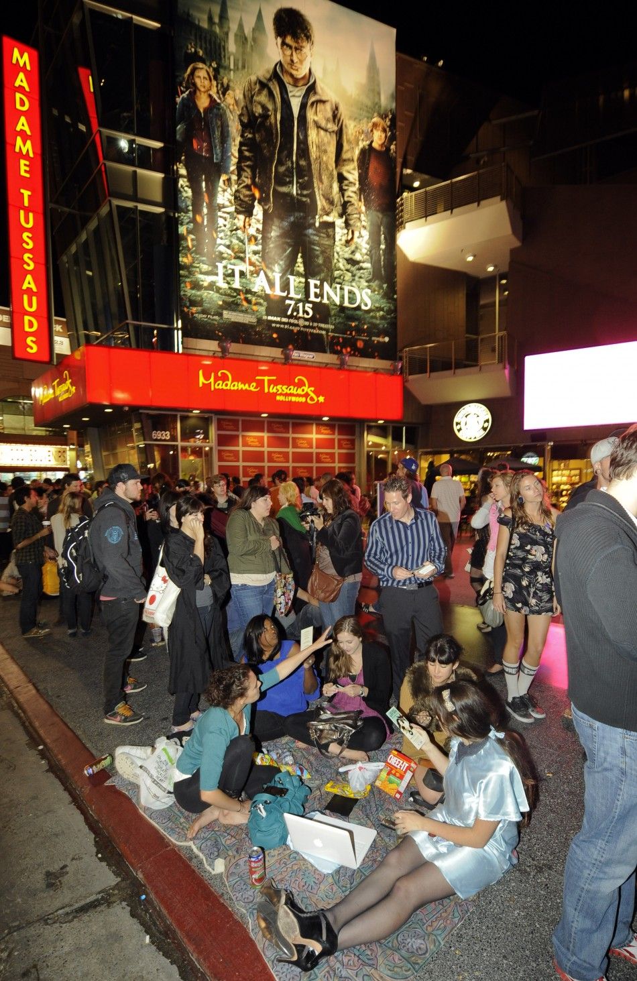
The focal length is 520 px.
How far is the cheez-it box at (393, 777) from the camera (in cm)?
339.6
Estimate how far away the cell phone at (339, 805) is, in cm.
333.4
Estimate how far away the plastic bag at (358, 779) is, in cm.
357.4
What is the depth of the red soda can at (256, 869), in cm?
269.3
